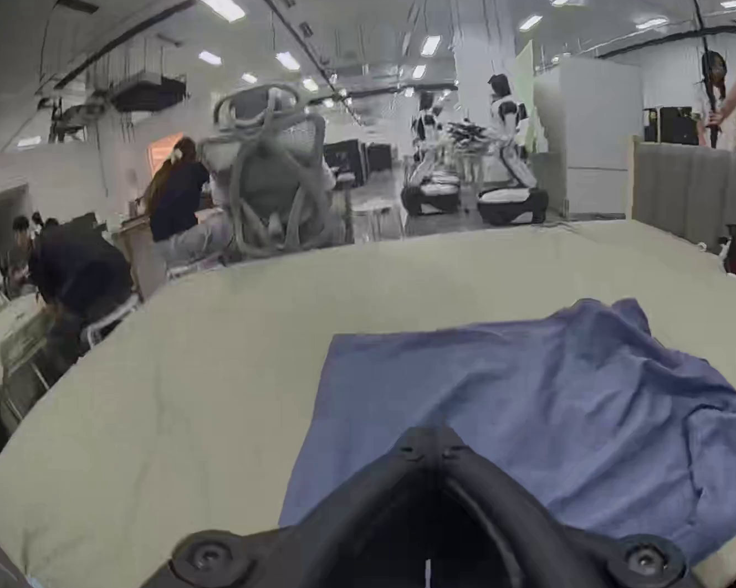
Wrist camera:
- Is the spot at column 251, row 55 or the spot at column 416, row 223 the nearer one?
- The spot at column 416, row 223.
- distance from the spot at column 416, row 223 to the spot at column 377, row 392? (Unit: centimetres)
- 317.5 cm.
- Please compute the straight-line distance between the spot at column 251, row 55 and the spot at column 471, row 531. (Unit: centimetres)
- 805.1 cm.
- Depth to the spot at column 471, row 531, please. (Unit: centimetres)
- 6.6 cm.
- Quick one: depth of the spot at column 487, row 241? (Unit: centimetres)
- 96.2 cm.
